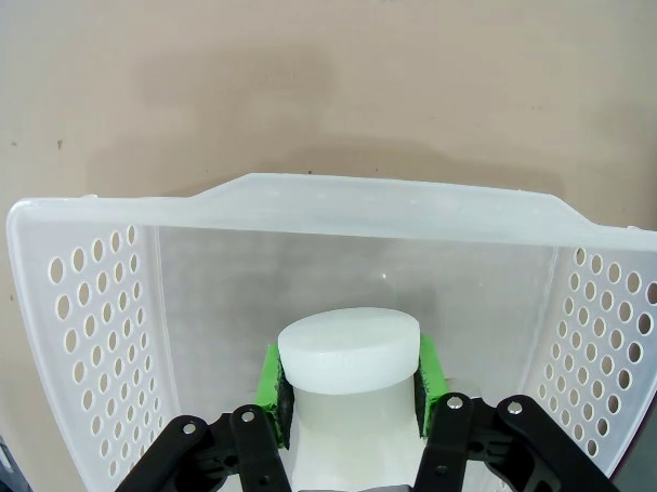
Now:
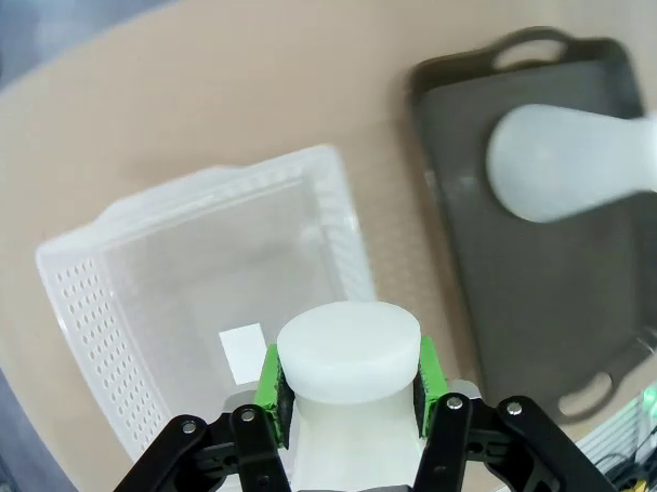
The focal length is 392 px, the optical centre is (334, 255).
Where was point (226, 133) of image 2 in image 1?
[479, 95]
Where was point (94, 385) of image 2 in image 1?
[92, 476]
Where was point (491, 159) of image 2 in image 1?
out of view
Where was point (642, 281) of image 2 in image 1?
out of view
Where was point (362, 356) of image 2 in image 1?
moved
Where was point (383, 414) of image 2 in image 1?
moved
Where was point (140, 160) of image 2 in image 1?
[296, 69]
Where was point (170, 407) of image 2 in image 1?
hidden
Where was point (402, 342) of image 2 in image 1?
moved
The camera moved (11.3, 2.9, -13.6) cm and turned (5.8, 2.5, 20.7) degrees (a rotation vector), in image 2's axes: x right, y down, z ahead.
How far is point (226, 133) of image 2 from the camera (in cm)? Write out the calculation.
In image 1: (479, 95)
Lens distortion: too large to triangulate
Estimated depth ≈ 28.9 cm
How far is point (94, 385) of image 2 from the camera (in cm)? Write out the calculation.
In image 1: (92, 476)
Lens distortion: too large to triangulate
Estimated depth ≈ 23.4 cm
